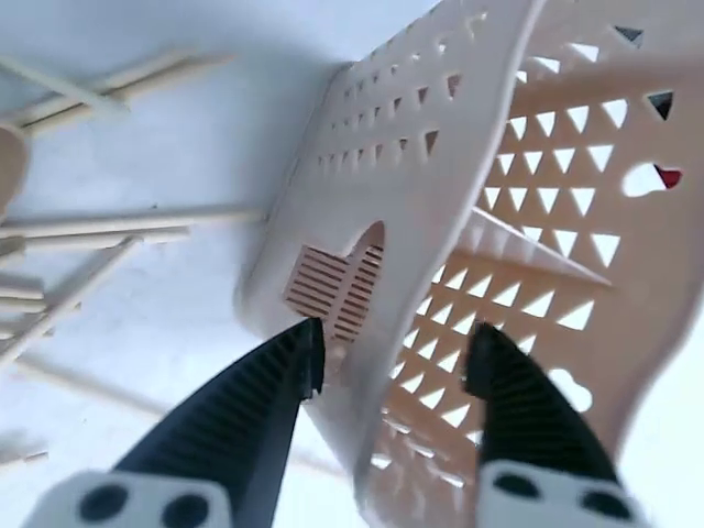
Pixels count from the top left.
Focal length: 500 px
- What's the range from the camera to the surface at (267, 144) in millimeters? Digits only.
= 241
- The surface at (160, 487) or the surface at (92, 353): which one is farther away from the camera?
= surface at (92, 353)
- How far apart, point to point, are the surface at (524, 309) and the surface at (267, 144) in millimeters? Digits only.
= 139
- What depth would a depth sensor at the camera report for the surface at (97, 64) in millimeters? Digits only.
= 211
